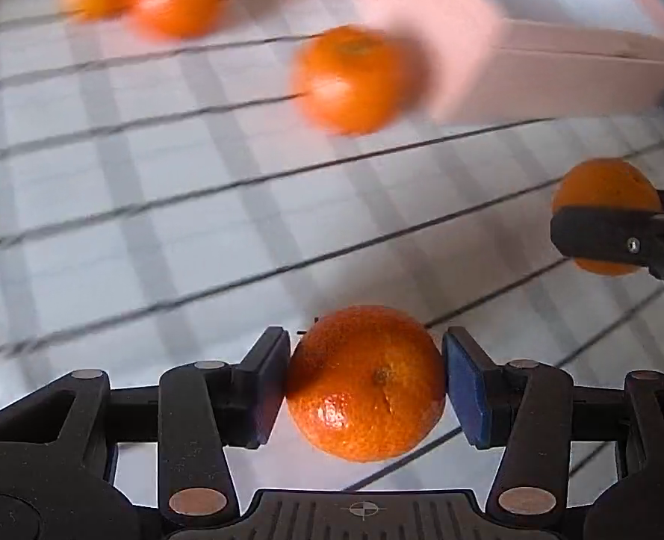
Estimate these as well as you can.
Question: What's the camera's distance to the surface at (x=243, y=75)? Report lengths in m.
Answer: 0.240 m

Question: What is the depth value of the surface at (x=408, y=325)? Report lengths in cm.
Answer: 13.4 cm

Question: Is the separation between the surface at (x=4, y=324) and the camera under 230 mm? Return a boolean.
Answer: true

